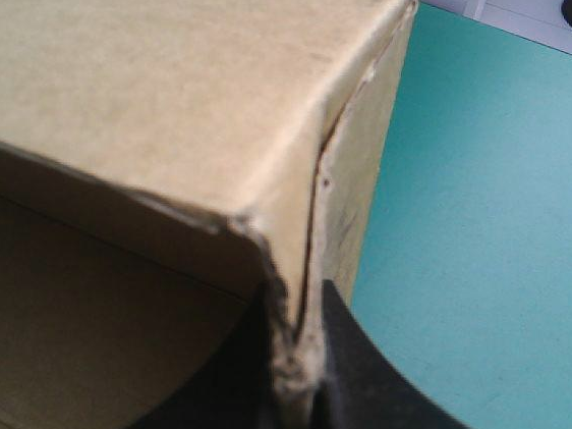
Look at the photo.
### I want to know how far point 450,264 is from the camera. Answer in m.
0.299

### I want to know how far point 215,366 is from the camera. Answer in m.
0.083

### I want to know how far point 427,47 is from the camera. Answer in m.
0.439

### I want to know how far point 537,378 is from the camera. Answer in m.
0.258

